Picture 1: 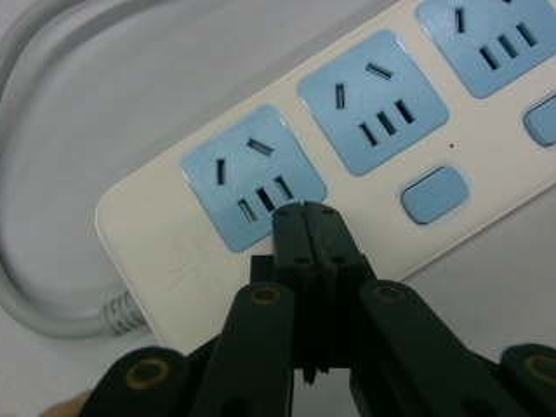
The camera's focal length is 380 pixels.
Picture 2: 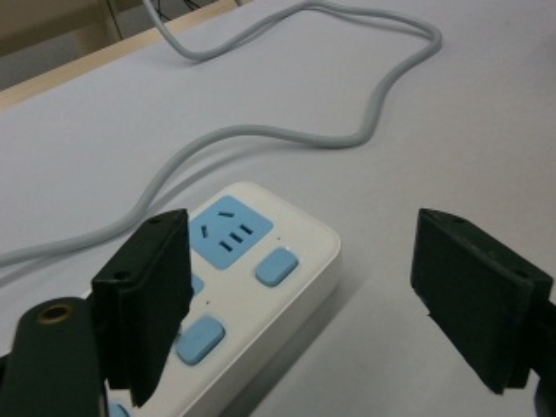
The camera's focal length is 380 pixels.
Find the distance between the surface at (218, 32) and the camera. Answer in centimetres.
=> about 42.0 cm
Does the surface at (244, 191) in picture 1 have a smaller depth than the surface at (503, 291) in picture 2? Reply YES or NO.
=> NO
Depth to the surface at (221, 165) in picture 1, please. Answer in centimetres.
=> about 11.4 cm
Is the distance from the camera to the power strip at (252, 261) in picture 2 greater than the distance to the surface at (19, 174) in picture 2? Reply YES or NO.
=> NO
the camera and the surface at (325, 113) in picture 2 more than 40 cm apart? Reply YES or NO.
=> NO
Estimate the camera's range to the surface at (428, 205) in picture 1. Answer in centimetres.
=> about 10.9 cm
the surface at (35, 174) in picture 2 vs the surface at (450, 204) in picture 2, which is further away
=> the surface at (35, 174) in picture 2
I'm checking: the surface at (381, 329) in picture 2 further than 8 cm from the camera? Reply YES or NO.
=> YES
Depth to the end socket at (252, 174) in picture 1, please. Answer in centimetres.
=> about 11.3 cm
